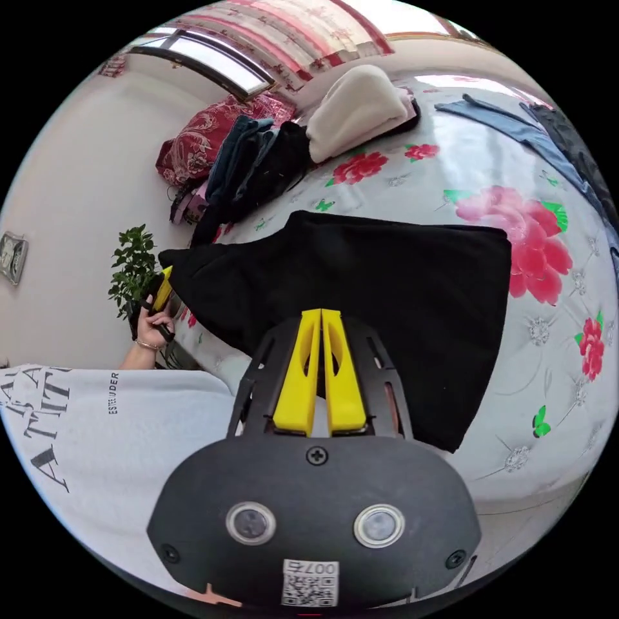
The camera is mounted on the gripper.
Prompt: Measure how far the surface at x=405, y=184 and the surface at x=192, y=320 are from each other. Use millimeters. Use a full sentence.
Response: Going straight from the surface at x=405, y=184 to the surface at x=192, y=320 covers 777 mm.

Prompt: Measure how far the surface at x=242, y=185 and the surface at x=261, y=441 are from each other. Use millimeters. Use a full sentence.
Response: Going straight from the surface at x=242, y=185 to the surface at x=261, y=441 covers 656 mm.

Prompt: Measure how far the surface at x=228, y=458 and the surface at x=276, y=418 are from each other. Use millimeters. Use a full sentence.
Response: Going straight from the surface at x=228, y=458 to the surface at x=276, y=418 covers 23 mm.

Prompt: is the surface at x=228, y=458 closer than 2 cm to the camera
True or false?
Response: False.

